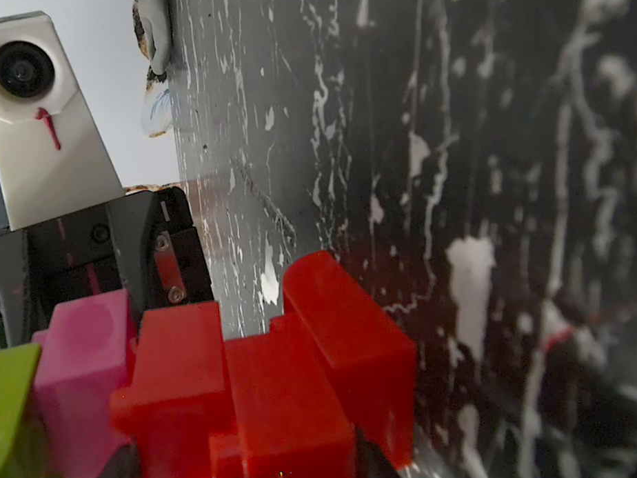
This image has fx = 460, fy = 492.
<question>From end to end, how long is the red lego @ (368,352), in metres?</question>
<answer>~0.047 metres</answer>
